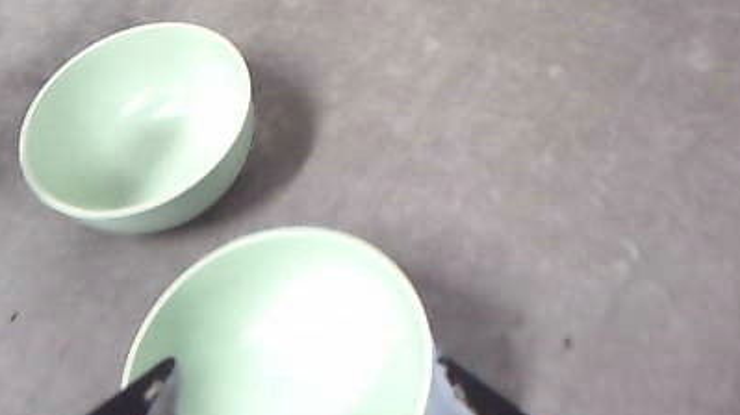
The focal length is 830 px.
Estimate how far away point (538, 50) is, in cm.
48.7
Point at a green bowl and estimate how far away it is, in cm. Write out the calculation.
Position in the image: (138, 128)
Edge pixels: (21, 139), (252, 118)
Span in pixels = sqrt((252 - 21)^2 + (139 - 118)^2) = 232 px
Actual span: about 13.4 cm
Depth = focal length * actual span / span in pixels = 830 * 13.4 / 232 = 47.9 cm
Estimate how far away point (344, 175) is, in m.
0.476
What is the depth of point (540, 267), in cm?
41.3
